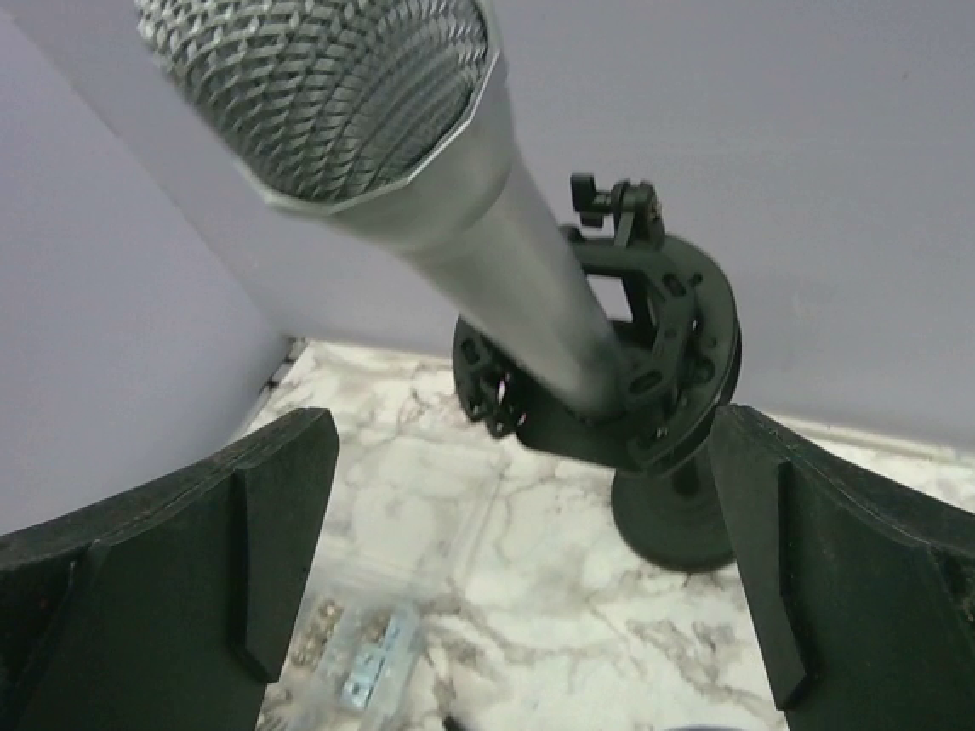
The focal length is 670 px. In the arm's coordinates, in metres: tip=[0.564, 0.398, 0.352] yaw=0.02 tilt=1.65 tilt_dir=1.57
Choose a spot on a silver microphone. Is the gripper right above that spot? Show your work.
Silver microphone: at (330, 48)
Where the gripper would land: (521, 425)
Offset right in the picture ≈ 0.000 m
Offset up in the picture ≈ -0.004 m
Picture right, in the arm's axes = (cos(yaw), sin(yaw)) = (cos(0.02), sin(0.02)) = (1.000, 0.020)
Picture up, in the arm's axes = (-sin(yaw), cos(yaw)) = (-0.020, 1.000)
Move = offset right × picture right + offset up × picture up = 0.000 × (1.000, 0.020) + (-0.004) × (-0.020, 1.000) = (0.000, -0.004) m
New position = tip + move = (0.564, 0.398) + (0.000, -0.004) = (0.564, 0.394) m
Length of the move = √(0.000² + (-0.004)²) = 0.004 m
Lined up (within 0.02 m)? 0.004 < 0.02, so yes
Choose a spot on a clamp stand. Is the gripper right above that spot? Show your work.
Clamp stand: at (683, 334)
Where the gripper would land: (521, 425)
Offset right in the picture ≈ 0.040 m
Offset up in the picture ≈ 0.062 m
Picture right, in the arm's axes = (cos(yaw), sin(yaw)) = (cos(0.02), sin(0.02)) = (1.000, 0.020)
Picture up, in the arm's axes = (-sin(yaw), cos(yaw)) = (-0.020, 1.000)
Move = offset right × picture right + offset up × picture up = 0.040 × (1.000, 0.020) + 0.062 × (-0.020, 1.000) = (0.039, 0.063) m
New position = tip + move = (0.564, 0.398) + (0.039, 0.063) = (0.603, 0.461) m
Length of the move = √(0.039² + 0.063²) = 0.074 m
Lined up (within 0.02 m)? 0.074 ≥ 0.02, so no
